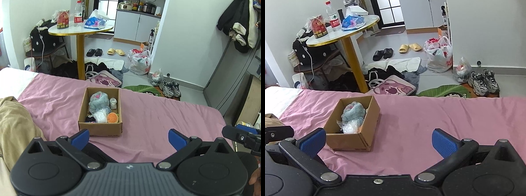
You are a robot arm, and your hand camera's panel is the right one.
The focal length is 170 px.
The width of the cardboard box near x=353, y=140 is 0.18 metres.
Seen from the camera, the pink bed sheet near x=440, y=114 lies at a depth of 0.55 metres.
